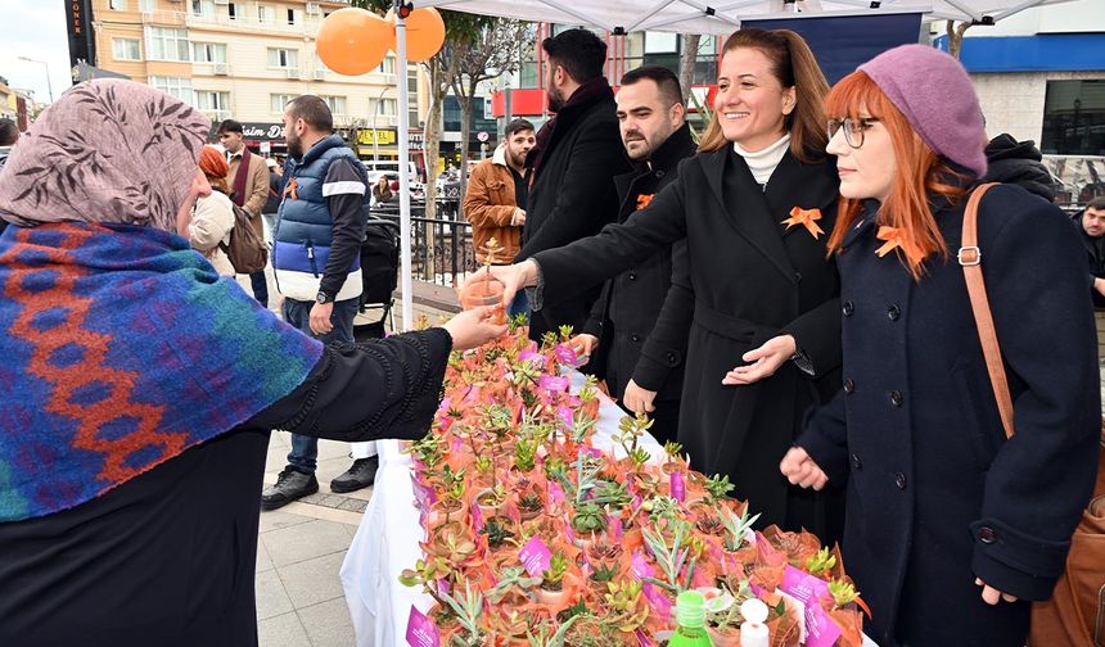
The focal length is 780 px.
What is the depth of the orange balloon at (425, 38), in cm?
548.8
